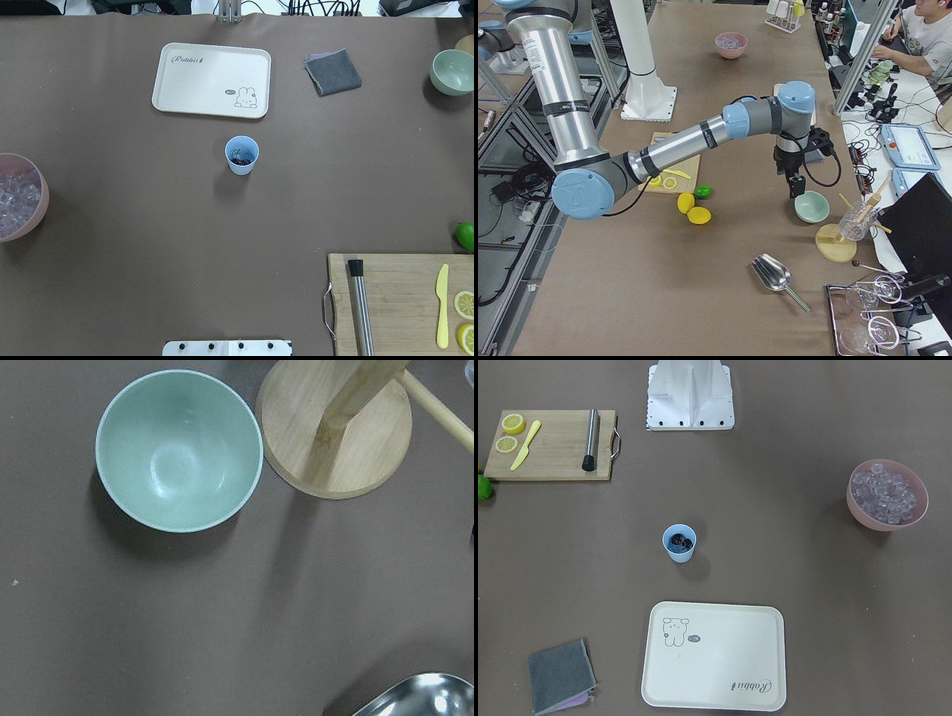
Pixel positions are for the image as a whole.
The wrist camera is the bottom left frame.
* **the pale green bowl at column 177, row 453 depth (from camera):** 0.463 m.
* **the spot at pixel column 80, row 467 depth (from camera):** 0.461 m.
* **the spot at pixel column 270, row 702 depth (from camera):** 0.458 m.
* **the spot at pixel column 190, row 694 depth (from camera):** 0.451 m.
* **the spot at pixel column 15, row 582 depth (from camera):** 0.445 m.
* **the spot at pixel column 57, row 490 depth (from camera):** 0.457 m.
